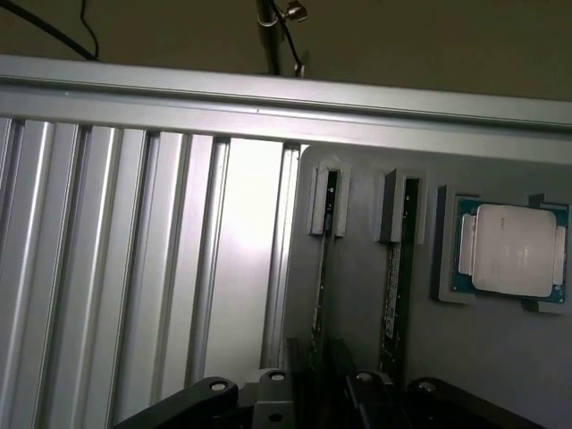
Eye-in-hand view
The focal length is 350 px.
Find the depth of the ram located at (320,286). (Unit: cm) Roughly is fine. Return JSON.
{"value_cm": 18}

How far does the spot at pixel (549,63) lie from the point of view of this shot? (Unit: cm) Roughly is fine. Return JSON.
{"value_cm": 103}

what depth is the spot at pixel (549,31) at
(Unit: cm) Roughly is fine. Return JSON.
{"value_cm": 104}

